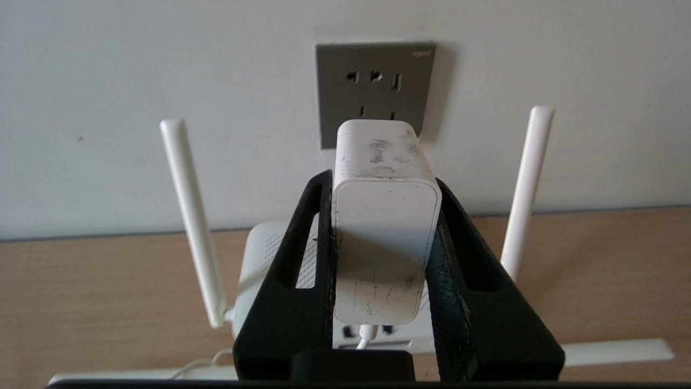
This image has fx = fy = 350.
If the camera may only move in a straight line, which of the dark grey wall socket at pixel (373,74) or the white adapter at pixel (387,193) is the longer trip to bump? Answer: The dark grey wall socket
Rebuilding this photo as paper cutout layers, should the white adapter at pixel (387,193) be placed in front of the dark grey wall socket at pixel (373,74)? Answer: Yes
Measuring distance in pixels from the image's bottom edge, which of the white adapter at pixel (387,193) or the dark grey wall socket at pixel (373,74) is farther? Answer: The dark grey wall socket
